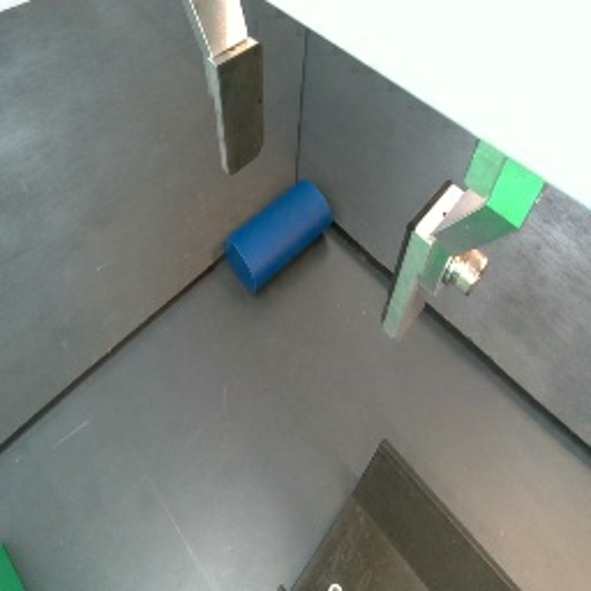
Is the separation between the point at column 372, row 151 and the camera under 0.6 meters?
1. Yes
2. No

1

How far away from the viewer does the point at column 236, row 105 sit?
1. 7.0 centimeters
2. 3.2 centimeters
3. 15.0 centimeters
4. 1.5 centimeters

3

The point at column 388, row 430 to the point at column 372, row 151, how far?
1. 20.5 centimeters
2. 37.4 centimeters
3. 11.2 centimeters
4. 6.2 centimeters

1

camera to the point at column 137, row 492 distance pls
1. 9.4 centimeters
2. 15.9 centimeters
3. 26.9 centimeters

3

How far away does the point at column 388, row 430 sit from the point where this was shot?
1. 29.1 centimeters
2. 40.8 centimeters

1

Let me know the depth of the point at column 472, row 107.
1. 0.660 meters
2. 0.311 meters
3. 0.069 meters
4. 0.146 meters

3

